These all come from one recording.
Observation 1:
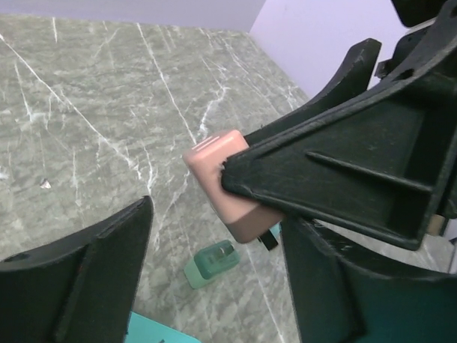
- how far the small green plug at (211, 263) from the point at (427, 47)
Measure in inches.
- 8.9 inches.
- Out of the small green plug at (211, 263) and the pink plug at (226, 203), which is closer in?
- The pink plug.
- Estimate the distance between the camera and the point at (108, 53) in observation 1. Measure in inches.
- 18.1 inches.
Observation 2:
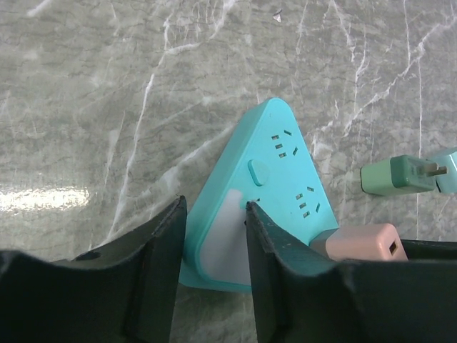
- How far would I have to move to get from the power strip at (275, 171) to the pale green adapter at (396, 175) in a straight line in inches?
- 4.8 inches.
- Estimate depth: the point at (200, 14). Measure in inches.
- 8.8 inches.
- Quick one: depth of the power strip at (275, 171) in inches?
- 6.9 inches.
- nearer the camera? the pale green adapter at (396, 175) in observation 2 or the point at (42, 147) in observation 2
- The point at (42, 147) in observation 2.
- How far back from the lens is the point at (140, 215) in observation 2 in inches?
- 6.8 inches.
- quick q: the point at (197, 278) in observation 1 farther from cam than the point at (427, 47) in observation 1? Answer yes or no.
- Yes.
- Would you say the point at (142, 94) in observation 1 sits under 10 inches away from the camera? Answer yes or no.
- No.
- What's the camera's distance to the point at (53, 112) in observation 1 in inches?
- 13.5 inches.
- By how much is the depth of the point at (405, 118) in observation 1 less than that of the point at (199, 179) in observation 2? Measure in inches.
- 3.1 inches.
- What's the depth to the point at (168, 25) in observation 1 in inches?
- 23.9 inches.
